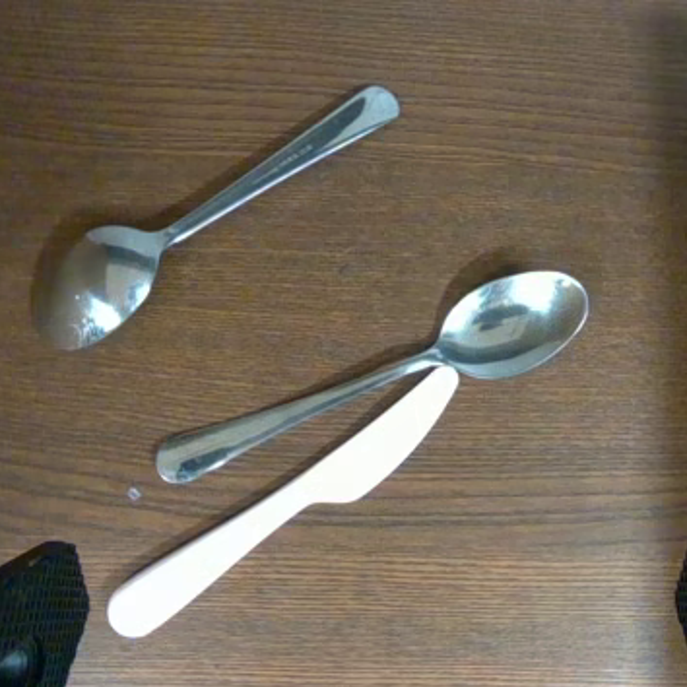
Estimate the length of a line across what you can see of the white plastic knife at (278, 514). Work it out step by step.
True size ≈ 17.2 cm
Edge pixels: (113, 628), (451, 397)
Apparent size = √((451 - 113)² + (628 - 397)²) = 409 px
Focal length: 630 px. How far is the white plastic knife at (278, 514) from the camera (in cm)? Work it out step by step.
Distance = focal length · true size / apparent size = 630 · 17.2 / 409 = 26.5 cm
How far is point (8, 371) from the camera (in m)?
0.272
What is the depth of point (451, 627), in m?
0.267
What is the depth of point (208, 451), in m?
0.270
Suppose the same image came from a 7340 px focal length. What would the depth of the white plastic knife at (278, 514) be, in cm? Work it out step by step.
Distance = focal length · true size / apparent size = 7340 · 17.2 / 409 = 308.7 cm
